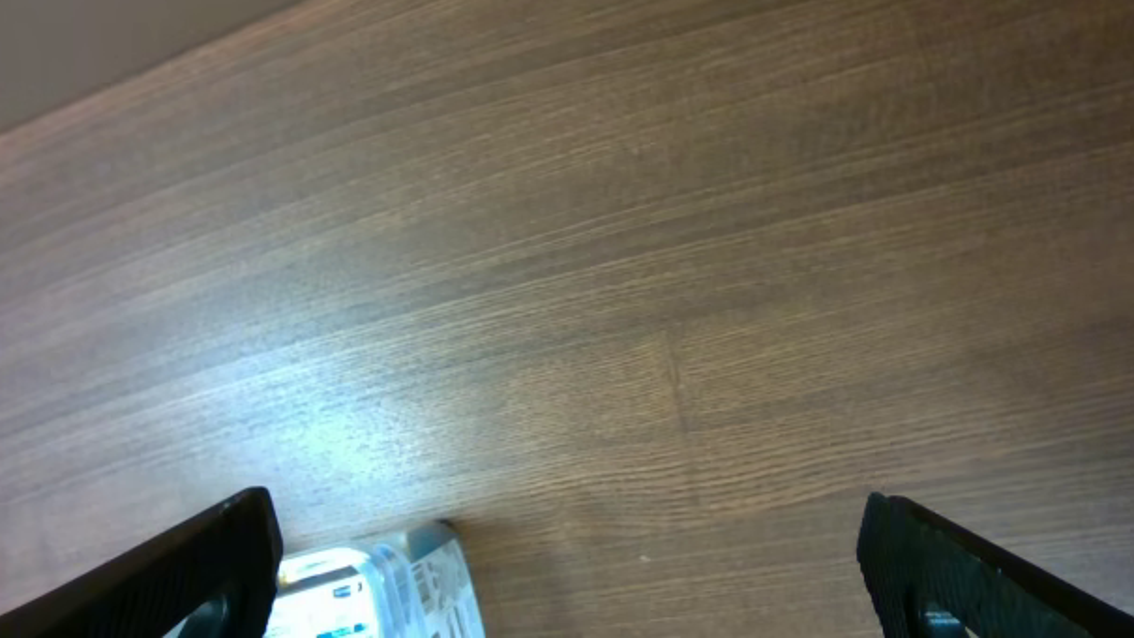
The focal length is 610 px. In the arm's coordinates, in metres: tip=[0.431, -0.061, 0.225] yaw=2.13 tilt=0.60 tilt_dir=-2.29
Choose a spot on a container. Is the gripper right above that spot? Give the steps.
Container: at (385, 590)
Going straight down, the gripper lands at: (673, 428)
Error right in the picture ≈ -0.127 m
Error up in the picture ≈ -0.071 m
Picture right, in the arm's axes = (cos(yaw), sin(yaw)) = (cos(2.13), sin(2.13)) = (-0.531, 0.848)
Picture up, in the arm's axes = (-sin(yaw), cos(yaw)) = (-0.848, -0.531)
Move = error right × picture right + error up × picture up = -0.127 × (-0.531, 0.848) + (-0.071) × (-0.848, -0.531) = (0.128, -0.070) m
New position = tip + move = (0.431, -0.061) + (0.128, -0.070) = (0.559, -0.131) m
Distance to move = √(0.128² + (-0.070)²) = 0.146 m
Lined up (within 0.02 m)? 0.146 ≥ 0.02, so no
